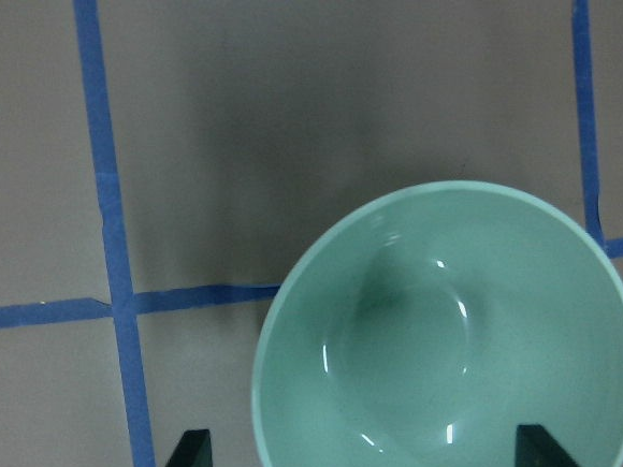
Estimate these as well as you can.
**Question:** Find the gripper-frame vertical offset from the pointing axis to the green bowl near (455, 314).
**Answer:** up: 2.1 centimeters

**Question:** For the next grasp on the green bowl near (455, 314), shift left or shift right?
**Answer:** right

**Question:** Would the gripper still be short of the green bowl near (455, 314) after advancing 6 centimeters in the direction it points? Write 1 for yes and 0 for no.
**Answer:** 1

